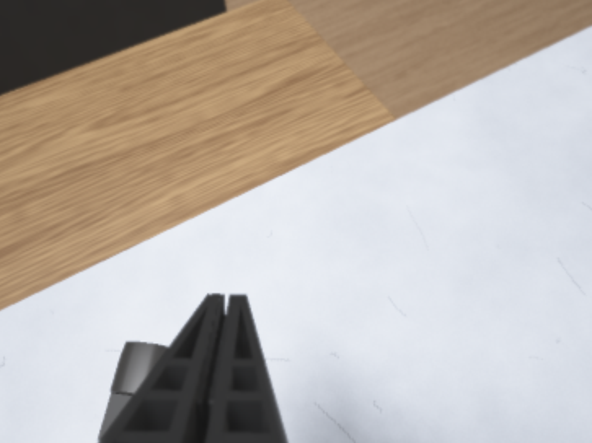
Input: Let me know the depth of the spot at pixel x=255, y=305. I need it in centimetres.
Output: 19.5 centimetres
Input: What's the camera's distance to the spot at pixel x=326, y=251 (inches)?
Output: 8.2 inches
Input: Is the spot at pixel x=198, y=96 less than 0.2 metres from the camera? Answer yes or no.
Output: No
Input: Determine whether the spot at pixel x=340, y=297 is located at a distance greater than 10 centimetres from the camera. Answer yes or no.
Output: Yes
